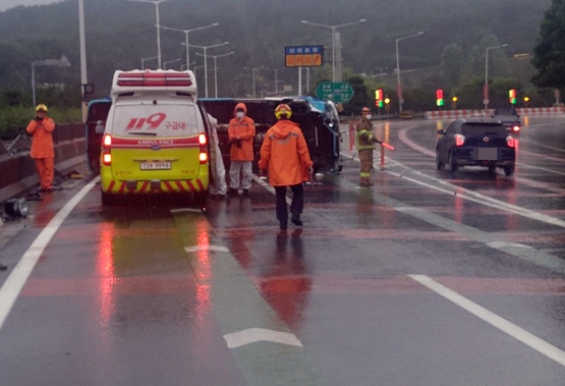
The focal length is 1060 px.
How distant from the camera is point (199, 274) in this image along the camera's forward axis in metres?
10.8

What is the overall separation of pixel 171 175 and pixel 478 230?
5.28 metres

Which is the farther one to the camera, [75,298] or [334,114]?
[334,114]

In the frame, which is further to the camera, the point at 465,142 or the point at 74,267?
the point at 465,142

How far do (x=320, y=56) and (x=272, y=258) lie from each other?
39708 millimetres

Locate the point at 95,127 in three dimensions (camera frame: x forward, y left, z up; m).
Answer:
(24.52, 4.33, 1.51)

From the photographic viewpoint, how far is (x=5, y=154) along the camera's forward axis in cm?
2167

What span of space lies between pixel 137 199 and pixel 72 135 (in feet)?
49.5

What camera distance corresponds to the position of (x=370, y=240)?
1375 centimetres

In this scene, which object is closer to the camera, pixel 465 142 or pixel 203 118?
pixel 203 118

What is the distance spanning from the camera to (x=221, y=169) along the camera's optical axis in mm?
20049

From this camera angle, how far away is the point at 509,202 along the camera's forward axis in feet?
65.2

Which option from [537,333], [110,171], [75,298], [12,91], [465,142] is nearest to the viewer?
[537,333]

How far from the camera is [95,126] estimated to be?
965 inches

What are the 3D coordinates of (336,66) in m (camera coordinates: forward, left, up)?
(62.29, -3.18, 7.43)

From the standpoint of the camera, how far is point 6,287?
1031 centimetres

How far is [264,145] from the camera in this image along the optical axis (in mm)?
14438

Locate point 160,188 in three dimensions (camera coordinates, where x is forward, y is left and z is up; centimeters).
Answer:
(1750, 201, 7)

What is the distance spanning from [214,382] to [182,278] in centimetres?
401

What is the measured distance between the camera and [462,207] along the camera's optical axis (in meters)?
18.8

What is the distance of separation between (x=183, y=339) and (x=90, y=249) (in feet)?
17.9

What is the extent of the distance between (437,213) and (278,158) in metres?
4.37

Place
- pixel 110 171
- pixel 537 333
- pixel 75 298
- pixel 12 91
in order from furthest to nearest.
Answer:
pixel 12 91 → pixel 110 171 → pixel 75 298 → pixel 537 333
